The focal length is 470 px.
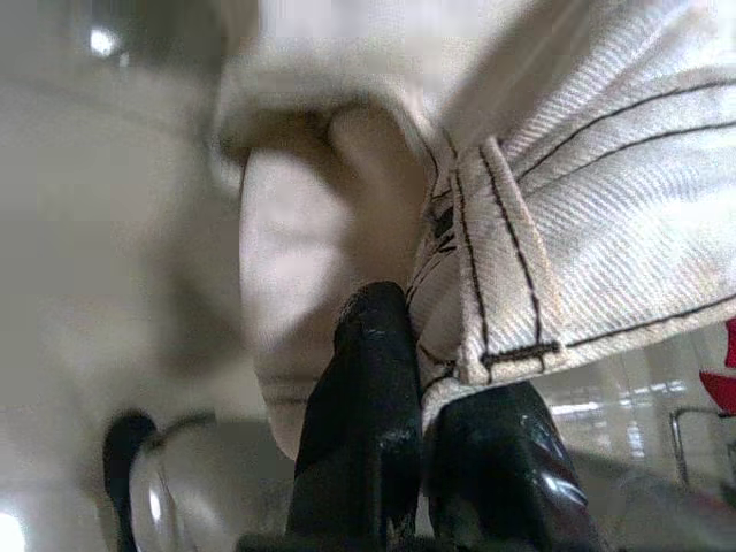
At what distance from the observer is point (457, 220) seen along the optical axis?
0.070m

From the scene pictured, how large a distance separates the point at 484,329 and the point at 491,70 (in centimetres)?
6.4

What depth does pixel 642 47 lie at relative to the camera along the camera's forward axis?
76 mm

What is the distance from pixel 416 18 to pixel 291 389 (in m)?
0.087

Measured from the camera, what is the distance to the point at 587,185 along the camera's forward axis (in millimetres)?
66

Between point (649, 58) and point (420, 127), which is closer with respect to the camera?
point (649, 58)

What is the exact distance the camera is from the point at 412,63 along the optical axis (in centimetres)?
10.4

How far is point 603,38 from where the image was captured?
0.253 ft

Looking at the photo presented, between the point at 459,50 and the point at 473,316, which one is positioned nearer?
the point at 473,316

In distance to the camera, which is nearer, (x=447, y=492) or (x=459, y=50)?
(x=447, y=492)

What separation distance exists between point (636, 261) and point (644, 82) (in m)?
0.033

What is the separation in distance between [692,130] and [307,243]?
84 millimetres

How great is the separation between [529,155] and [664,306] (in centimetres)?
2.9

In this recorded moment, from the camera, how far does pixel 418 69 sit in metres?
0.104

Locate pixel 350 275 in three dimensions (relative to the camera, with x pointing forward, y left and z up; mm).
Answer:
(116, 5, 1)

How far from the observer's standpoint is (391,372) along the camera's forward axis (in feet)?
0.206

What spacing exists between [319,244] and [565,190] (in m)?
0.069

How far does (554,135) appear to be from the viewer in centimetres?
7.2

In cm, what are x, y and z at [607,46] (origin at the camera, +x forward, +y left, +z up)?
(7.6, -3.9, 3.8)

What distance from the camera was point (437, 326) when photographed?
66 mm

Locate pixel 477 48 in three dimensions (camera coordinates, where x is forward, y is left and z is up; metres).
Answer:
(0.100, -0.023, 0.049)
